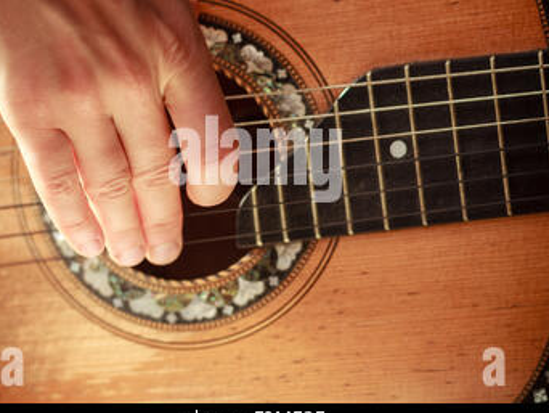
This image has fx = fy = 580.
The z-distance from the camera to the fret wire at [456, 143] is 206 millimetres.
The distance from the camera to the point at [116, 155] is 187 millimetres.
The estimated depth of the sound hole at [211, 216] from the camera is 221 millimetres.
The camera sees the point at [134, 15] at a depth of 183 millimetres.
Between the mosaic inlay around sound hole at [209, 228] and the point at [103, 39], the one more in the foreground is the point at [103, 39].
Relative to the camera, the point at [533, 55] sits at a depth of 204 millimetres.
